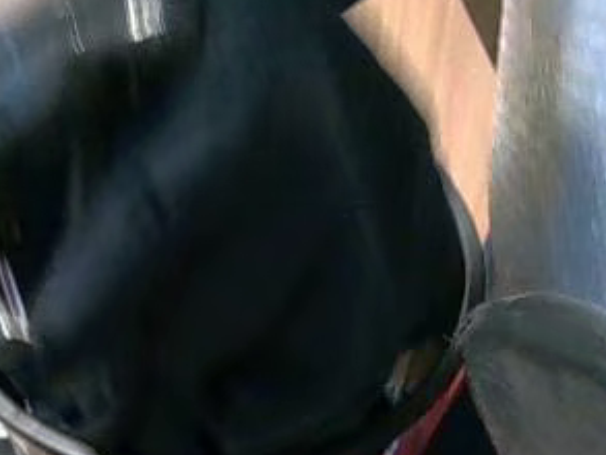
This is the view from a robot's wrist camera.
I want to know how far the surface at (464, 236) is from the camera. Measure in centimetres. Format: JSON
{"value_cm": 42.9}
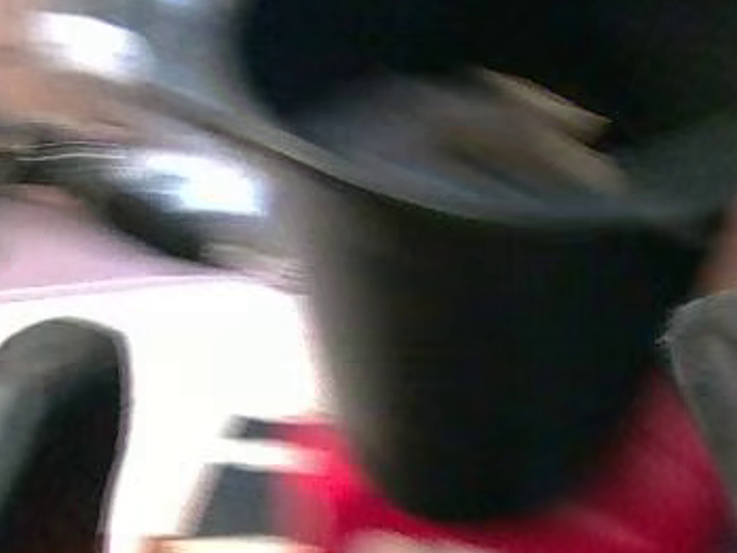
I want to know how far the surface at (45, 372) is from the camera. Measure in centimetres. Format: JSON
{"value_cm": 7.4}
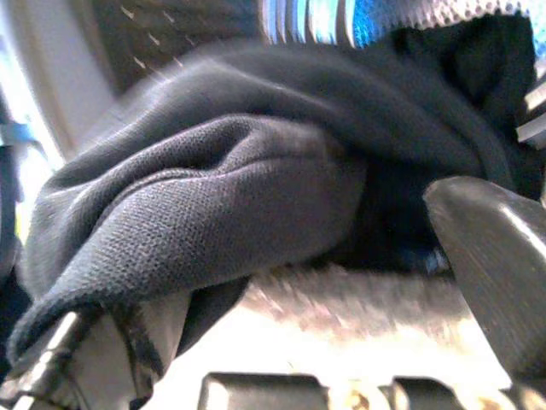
I want to know how far the surface at (519, 318) is from the camera. Measure in centimetres. Format: JSON
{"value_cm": 6.5}
